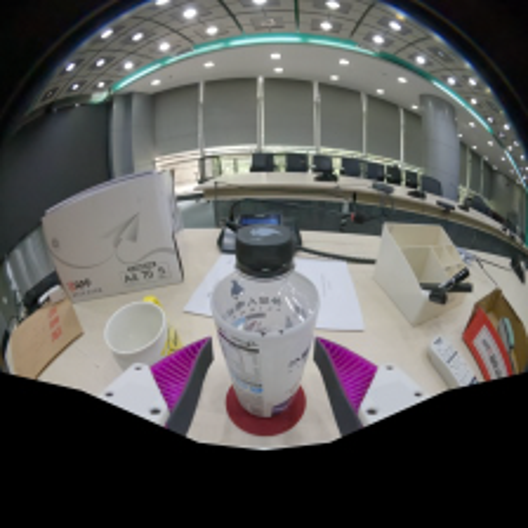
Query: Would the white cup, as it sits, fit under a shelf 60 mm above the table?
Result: No.
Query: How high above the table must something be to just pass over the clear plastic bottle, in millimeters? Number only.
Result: 191
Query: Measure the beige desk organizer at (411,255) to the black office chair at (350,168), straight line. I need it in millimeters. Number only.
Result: 4645
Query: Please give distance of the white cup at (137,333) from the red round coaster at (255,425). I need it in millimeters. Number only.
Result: 180
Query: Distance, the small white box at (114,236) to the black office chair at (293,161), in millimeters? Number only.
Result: 4363
